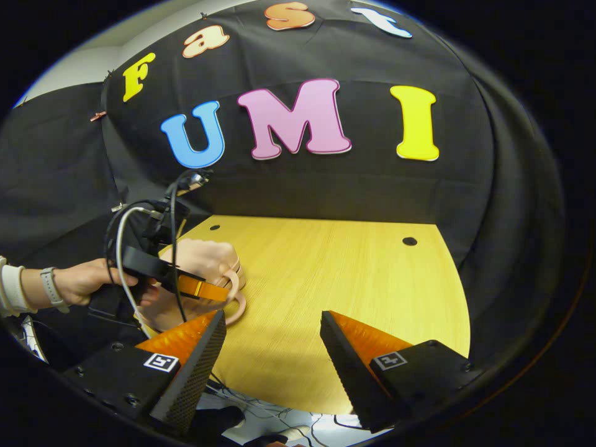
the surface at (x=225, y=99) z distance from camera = 56.1 centimetres.
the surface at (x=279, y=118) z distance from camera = 59.1 centimetres.
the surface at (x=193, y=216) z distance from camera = 99.6 centimetres.
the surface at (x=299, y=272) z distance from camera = 57.6 centimetres.
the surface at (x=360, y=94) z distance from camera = 48.6 centimetres.
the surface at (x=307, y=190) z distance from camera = 75.6 centimetres.
